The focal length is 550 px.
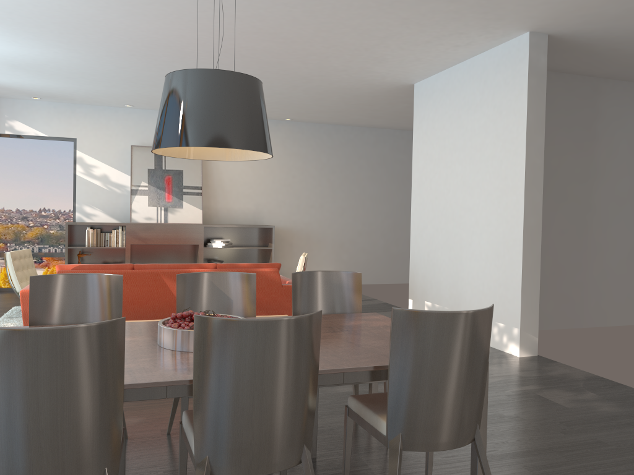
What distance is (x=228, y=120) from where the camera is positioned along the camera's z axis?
2359 millimetres

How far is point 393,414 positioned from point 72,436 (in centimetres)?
118

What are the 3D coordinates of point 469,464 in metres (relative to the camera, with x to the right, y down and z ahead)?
(0.82, 1.25, 2.96)

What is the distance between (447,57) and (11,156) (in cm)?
712

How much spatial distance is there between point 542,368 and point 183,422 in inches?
147

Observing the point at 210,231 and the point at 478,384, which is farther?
the point at 210,231

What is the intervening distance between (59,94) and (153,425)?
6781 millimetres

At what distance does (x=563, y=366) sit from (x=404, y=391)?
11.5 ft

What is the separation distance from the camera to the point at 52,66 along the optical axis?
22.6ft

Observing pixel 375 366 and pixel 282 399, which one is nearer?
pixel 282 399

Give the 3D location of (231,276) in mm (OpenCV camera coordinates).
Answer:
(-527, 273, 3396)

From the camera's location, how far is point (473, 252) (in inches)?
239

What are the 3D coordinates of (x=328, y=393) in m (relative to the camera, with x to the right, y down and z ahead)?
(0.09, 1.20, 4.12)

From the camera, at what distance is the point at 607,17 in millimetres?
4870

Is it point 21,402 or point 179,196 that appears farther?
point 179,196

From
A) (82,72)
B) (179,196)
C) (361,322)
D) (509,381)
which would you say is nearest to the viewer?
(361,322)

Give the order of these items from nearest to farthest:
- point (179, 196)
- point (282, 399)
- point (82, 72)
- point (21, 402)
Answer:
1. point (21, 402)
2. point (282, 399)
3. point (82, 72)
4. point (179, 196)

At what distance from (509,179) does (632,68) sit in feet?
8.02

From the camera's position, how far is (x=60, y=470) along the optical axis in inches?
68.5

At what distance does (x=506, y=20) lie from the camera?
5.00 meters

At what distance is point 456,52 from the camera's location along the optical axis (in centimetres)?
598

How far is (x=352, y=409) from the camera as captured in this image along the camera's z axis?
2546 mm

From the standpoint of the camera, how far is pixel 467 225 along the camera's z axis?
619 cm
